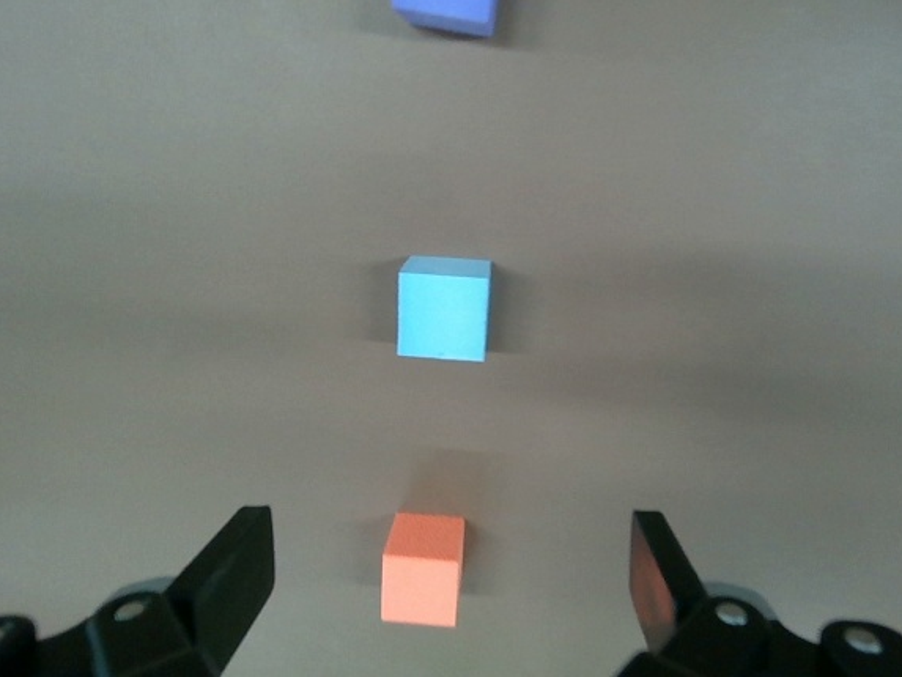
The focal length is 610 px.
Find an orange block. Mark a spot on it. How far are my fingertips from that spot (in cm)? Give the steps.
Where the fingertips would meet: at (458, 523), depth ≈ 16.4 cm
Orange block: at (422, 558), depth ≈ 48.1 cm
Forward = object depth - fingertip depth = 48.1 - 16.4 = 31.7 cm
Right of the fingertips ≈ -4.9 cm
Down from the fingertips ≈ 14.4 cm
Distance = sqrt(forward^2 + right^2 + down^2) = sqrt(31.7^2 + (-4.9)^2 + 14.4^2) = 35.2 cm
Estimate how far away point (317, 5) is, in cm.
42.1
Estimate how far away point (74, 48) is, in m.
0.432
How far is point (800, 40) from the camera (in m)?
0.421
